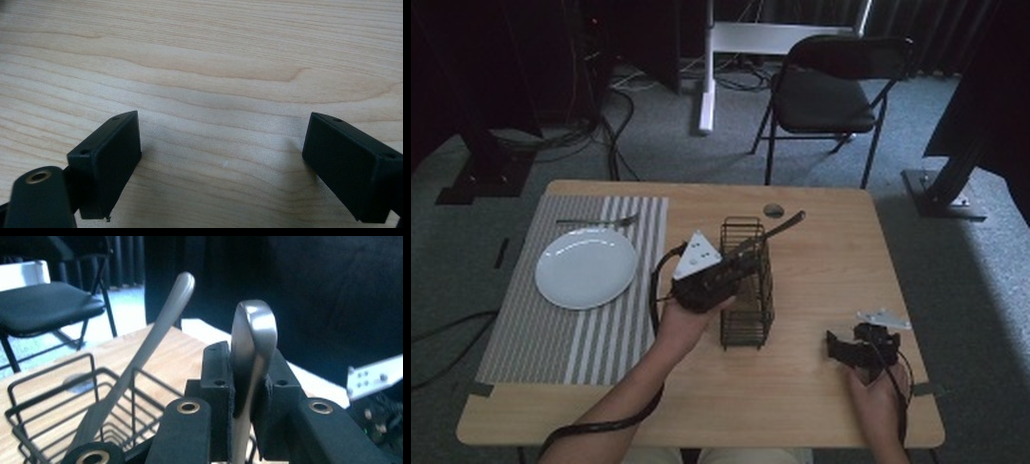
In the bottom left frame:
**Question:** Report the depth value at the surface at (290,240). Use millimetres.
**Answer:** 1176 millimetres

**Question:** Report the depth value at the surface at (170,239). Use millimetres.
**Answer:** 1335 millimetres

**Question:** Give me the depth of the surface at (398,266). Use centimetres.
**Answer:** 92.5 centimetres

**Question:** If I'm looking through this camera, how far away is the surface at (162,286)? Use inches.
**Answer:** 58.3 inches

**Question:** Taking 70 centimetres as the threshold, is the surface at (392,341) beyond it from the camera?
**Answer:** Yes

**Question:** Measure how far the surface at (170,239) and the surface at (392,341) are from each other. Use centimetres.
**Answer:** 106.3 centimetres

